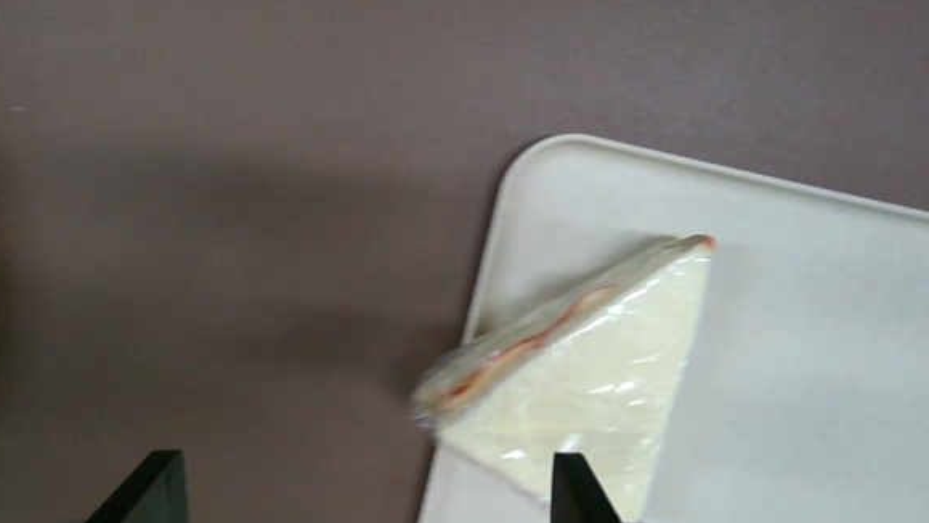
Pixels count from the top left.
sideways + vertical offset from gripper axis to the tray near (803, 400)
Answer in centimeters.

In the gripper's frame, pointing the fingers straight at the tray near (803, 400) calls for a shift of 21.1 centimeters right and 4.5 centimeters down.

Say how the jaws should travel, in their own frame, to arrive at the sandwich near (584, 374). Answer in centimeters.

The gripper should go 9.2 centimeters right, 2.4 centimeters down and 13.2 centimeters forward.

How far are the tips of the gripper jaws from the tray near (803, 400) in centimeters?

It measures 26.3 centimeters.

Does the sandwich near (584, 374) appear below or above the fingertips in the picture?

In the picture, the sandwich near (584, 374) is above the fingertips.

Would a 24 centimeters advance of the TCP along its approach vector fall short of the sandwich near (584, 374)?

Nope.

